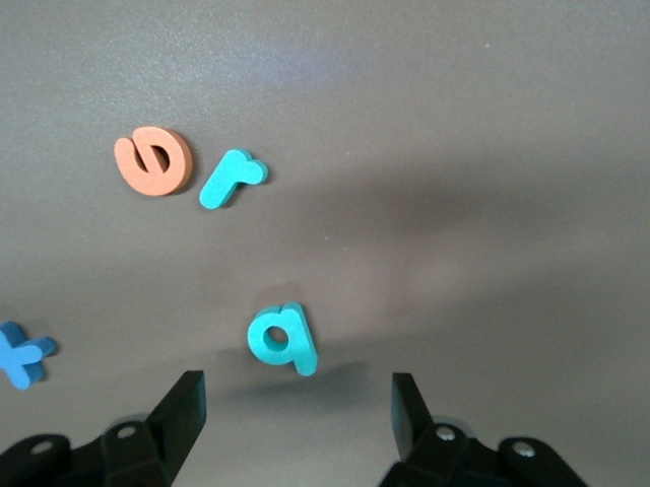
Camera-to-spot at pixel <459, 205> range in meters?
Around 0.154 meters.

What distance separates the spot at pixel <281, 273> from the camera in meters?
Around 0.163 meters.

If I'm looking through this camera, how far away is the spot at pixel <49, 106> in meters?
Around 0.149 meters.

Need depth of the spot at pixel <286, 235> from the camera. Give it in meters.
Around 0.159 meters.

So how far away from us is the spot at pixel <303, 63> in this picture in meters?
Around 0.142 meters.

